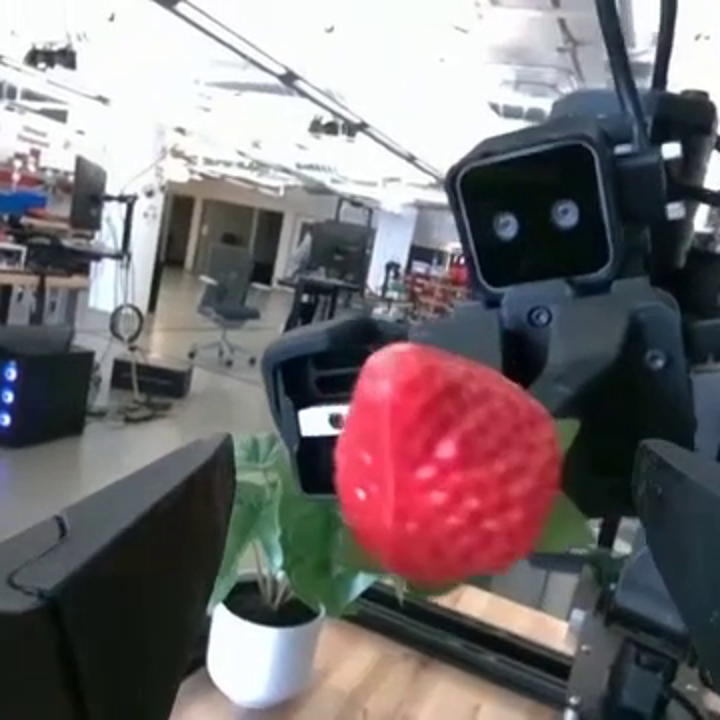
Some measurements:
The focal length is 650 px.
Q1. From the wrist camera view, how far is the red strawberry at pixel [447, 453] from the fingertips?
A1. Approximately 2.4 centimeters.

